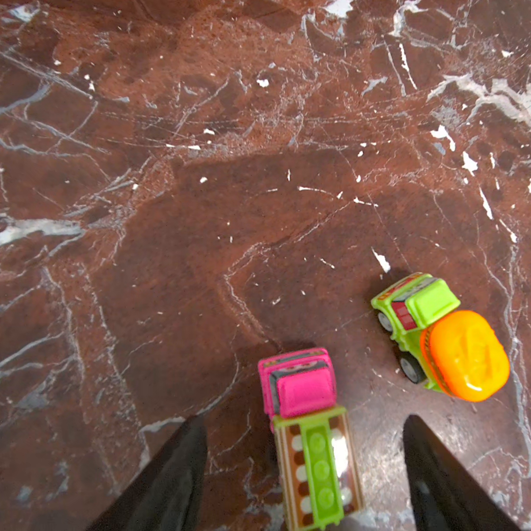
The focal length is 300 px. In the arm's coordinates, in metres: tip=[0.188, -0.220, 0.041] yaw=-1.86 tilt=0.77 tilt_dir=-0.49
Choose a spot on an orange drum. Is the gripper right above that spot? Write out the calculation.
Orange drum: at (440, 339)
Where the gripper would land: (304, 435)
Error right in the picture ≈ 0.052 m
Error up in the picture ≈ 0.028 m
Picture right, in the arm's axes = (cos(yaw), sin(yaw)) = (cos(-1.86), sin(-1.86)) = (-0.285, -0.958)
Picture up, in the arm's axes = (-sin(yaw), cos(yaw)) = (0.958, -0.285)
Move = error right * picture right + error up * picture up = 0.052 * (-0.285, -0.958) + 0.028 * (0.958, -0.285) = (0.012, -0.058) m
New position = tip + move = (0.188, -0.220) + (0.012, -0.058) = (0.200, -0.278) m
Length of the move = sqrt(0.012^2 + (-0.058)^2) = 0.059 m
Lined up (within 0.02 m)? 0.059 >= 0.02, so no
